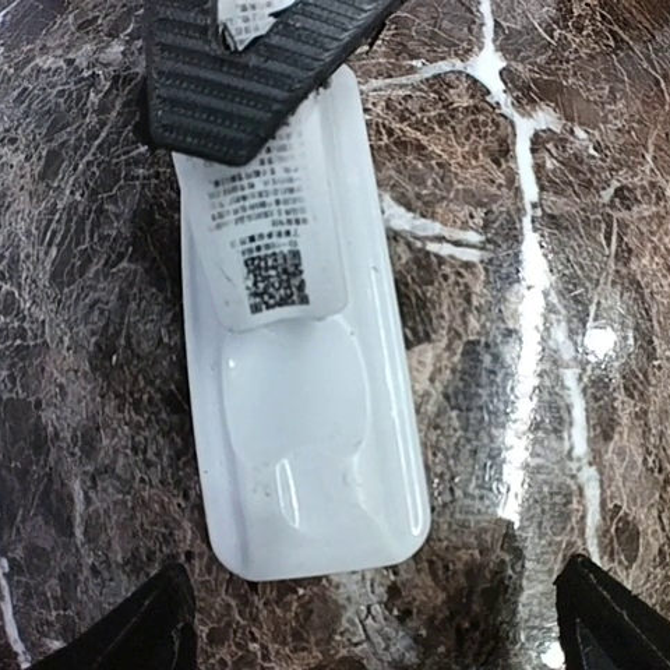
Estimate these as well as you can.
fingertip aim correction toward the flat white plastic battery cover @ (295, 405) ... left by 2 centimetres / up by 4 centimetres
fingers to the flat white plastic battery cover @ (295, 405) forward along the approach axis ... 2 centimetres
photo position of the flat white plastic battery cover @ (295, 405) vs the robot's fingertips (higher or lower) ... higher
